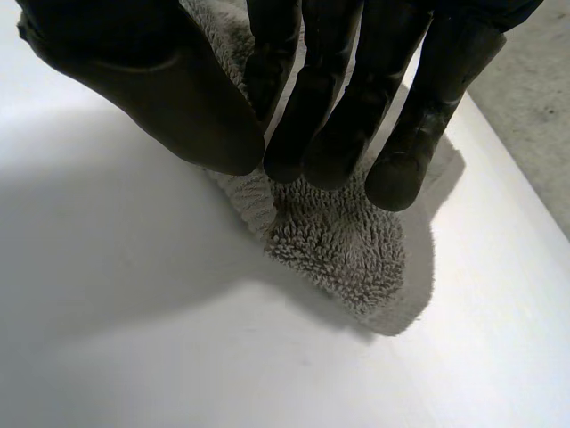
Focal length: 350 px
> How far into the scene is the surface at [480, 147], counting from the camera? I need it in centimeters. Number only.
47.3
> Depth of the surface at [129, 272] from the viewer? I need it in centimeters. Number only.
10.5
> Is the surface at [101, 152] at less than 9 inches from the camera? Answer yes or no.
yes
